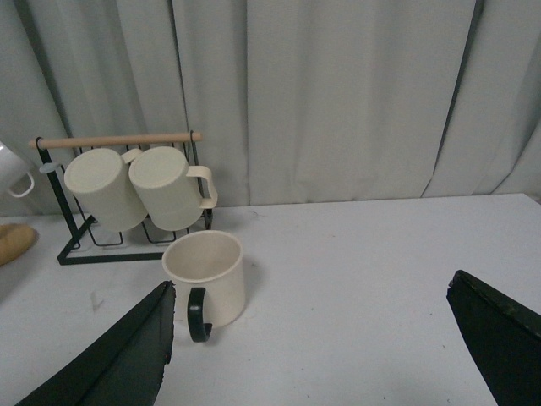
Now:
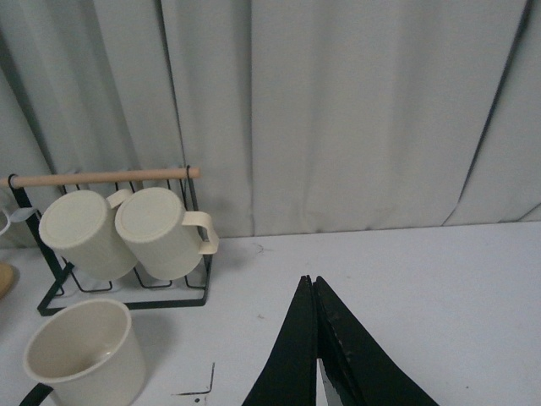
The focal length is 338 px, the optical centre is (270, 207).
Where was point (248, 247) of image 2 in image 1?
[244, 213]
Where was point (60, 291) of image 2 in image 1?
[77, 245]
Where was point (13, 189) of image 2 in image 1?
[40, 150]
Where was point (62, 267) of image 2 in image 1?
[79, 227]
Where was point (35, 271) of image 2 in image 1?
[52, 232]
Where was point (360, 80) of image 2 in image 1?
[340, 58]
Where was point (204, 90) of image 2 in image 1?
[205, 65]
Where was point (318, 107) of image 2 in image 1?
[304, 82]
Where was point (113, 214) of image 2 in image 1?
[127, 167]
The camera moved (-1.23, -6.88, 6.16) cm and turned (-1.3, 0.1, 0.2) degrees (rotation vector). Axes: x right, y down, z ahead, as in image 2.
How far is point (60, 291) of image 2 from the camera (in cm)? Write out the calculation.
Same point in image 1: (77, 245)
Lens distortion: small
With the camera's turn undone = (77, 245) rotated by (1.3, -0.1, -0.2) degrees = (77, 238)
Parallax in y = 238 - 291 = -53 px
Pixels from centre = 238 - 207 = 31 px
Depth = (focal length · move down - pixels from centre · move ahead) / parallax = (338 · (-6.88) - 31 · 6.16) / (-53) = (-2325.44 - 190.96) / (-53) = -2516.4 / (-53) = 47.5 cm
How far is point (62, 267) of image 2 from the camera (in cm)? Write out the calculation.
Same point in image 1: (79, 227)
Lens distortion: small
With the camera's turn undone = (79, 227) rotated by (1.3, -0.1, -0.2) degrees = (78, 220)
Parallax in y = 220 - 267 = -47 px
Pixels from centre = 220 - 207 = 13 px
Depth = (focal length · move down - pixels from centre · move ahead) / parallax = (338 · (-6.88) - 13 · 6.16) / (-47) = (-2325.44 - 80.08) / (-47) = -2405.52 / (-47) = 51.2 cm
